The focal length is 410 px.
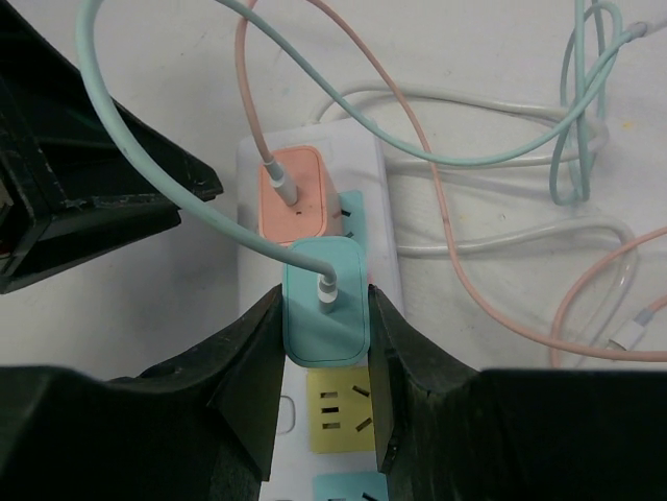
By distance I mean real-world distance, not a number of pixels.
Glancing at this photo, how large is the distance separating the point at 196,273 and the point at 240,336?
0.157m

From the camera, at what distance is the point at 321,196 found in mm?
160

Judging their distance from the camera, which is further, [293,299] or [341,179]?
[341,179]

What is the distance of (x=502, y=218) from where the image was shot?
22.7 cm

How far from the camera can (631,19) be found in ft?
0.833

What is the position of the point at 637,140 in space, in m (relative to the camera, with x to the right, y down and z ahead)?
(0.167, -0.061, 0.229)

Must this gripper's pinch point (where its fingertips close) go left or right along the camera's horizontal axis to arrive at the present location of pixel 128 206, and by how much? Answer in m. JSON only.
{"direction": "left", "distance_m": 0.068}

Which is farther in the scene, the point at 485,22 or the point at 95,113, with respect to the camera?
the point at 485,22

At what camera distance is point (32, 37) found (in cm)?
13.3

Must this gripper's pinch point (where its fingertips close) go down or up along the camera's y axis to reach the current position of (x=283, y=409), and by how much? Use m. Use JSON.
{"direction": "down", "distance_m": 0.053}

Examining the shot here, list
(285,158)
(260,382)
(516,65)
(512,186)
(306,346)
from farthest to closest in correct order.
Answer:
(516,65) → (512,186) → (285,158) → (306,346) → (260,382)

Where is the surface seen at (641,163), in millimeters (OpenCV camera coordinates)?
(166, -47, 225)

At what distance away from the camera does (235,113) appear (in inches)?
10.84

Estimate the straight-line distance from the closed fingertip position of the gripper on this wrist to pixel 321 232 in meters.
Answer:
0.025

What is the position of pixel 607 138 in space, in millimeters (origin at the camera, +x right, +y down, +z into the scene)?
(152, -63, 232)

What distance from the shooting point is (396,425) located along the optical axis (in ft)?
0.252

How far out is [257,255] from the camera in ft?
0.670

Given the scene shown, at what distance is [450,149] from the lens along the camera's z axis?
0.800ft

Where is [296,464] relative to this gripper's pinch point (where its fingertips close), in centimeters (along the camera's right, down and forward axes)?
(-1.4, 7.4, 2.4)

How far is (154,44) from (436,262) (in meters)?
0.266

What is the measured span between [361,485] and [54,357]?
0.644ft

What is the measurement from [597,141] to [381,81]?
134mm

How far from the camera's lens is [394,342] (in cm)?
9.5

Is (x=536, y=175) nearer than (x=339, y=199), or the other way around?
(x=339, y=199)

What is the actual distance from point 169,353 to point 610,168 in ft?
0.881

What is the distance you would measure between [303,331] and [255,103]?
194 millimetres

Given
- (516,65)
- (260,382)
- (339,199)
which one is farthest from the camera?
(516,65)
